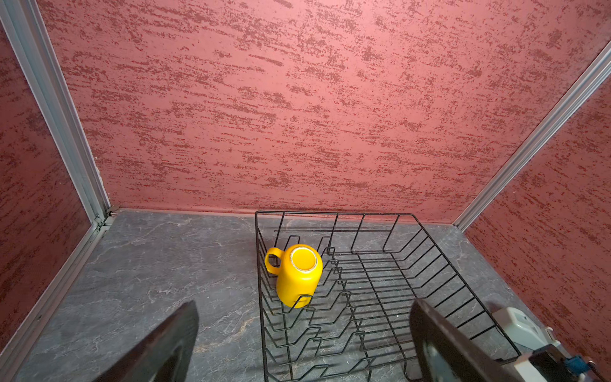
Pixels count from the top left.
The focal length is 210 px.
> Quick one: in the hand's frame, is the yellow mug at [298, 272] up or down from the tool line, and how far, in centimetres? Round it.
Shift 21 centimetres down.
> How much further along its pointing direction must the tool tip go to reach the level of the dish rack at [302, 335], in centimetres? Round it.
17 centimetres or so.
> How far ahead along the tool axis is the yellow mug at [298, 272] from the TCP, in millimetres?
The yellow mug at [298, 272]: 215 millimetres.
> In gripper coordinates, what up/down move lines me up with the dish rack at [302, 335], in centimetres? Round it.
It's 31 centimetres down.
